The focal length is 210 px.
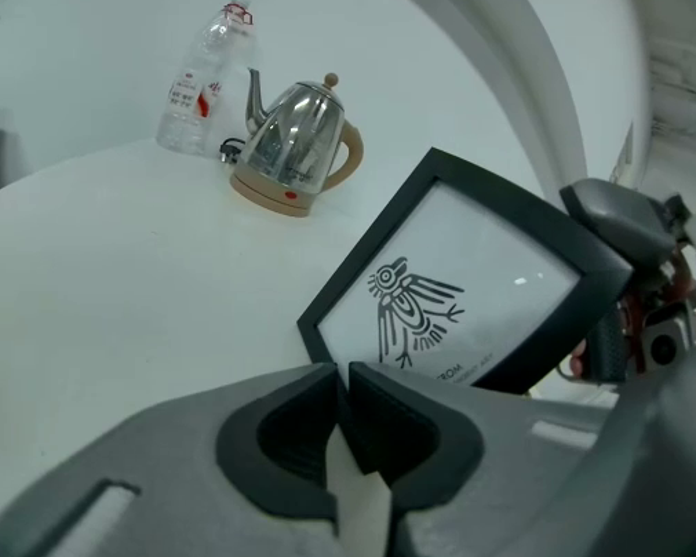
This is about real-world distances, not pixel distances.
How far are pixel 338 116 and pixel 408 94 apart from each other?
27.1 centimetres

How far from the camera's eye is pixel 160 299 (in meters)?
0.105

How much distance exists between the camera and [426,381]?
8.9cm

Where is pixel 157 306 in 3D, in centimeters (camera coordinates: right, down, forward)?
(-11.7, 1.9, 10.1)

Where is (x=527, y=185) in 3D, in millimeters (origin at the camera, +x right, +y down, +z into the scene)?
(765, -385, 676)

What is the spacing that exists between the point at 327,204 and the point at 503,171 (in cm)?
65.9

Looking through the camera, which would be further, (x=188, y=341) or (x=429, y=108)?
(x=429, y=108)

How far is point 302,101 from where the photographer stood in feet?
0.785

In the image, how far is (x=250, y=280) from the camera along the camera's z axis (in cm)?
16.7

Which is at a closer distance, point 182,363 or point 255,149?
point 182,363

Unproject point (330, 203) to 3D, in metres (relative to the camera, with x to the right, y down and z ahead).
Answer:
(-0.046, -0.195, 0.516)

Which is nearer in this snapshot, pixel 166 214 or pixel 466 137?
pixel 166 214

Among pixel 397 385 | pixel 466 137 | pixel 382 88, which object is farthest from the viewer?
pixel 466 137

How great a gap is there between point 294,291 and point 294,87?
0.302 m

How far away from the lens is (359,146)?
1.171 feet

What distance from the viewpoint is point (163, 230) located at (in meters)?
0.144

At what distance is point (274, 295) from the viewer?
0.562 feet

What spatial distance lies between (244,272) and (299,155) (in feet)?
0.680

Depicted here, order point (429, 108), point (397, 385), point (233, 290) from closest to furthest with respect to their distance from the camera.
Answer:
point (397, 385), point (233, 290), point (429, 108)

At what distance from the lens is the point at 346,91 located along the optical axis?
35.8 cm

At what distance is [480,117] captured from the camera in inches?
18.09

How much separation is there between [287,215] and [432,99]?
481mm

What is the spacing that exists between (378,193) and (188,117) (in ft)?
1.524
